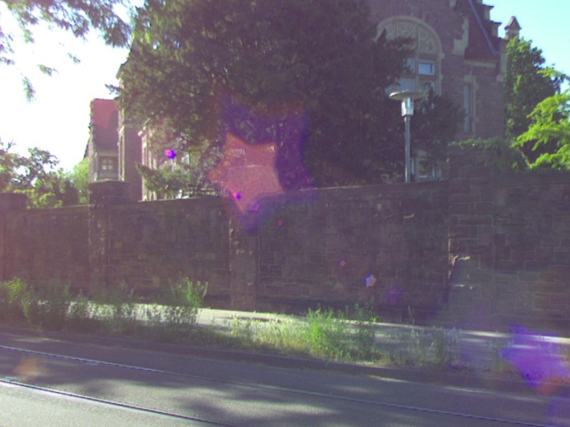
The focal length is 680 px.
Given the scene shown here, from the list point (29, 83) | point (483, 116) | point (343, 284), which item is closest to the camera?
point (343, 284)

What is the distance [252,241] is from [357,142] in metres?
6.26

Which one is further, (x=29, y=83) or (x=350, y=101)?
(x=29, y=83)

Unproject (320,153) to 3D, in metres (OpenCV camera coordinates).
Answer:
(1.03, -1.64, 19.38)

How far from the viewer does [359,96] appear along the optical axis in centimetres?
1778

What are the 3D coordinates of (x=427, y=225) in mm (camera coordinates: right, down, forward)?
(2282, 194, 10883)

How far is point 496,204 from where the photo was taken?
33.5 feet

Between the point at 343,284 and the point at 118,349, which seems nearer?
the point at 118,349

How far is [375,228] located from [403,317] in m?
1.54

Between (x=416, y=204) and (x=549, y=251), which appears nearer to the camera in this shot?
(x=549, y=251)

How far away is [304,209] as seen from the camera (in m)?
12.6

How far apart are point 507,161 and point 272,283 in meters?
4.89

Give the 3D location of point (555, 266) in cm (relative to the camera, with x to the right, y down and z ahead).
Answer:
(385, 74, 962)

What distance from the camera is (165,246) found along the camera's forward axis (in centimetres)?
1500

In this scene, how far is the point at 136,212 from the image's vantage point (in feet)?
51.7

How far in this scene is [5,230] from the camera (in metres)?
19.4

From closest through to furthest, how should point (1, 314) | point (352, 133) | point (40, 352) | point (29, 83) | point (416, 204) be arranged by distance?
1. point (40, 352)
2. point (416, 204)
3. point (1, 314)
4. point (352, 133)
5. point (29, 83)

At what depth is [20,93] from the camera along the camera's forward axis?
65.9 ft

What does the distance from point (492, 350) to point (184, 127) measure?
42.8 feet

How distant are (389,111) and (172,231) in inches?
263

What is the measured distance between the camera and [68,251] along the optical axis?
56.8 ft

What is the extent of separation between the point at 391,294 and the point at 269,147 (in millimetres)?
10203

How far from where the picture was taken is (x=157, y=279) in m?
15.1
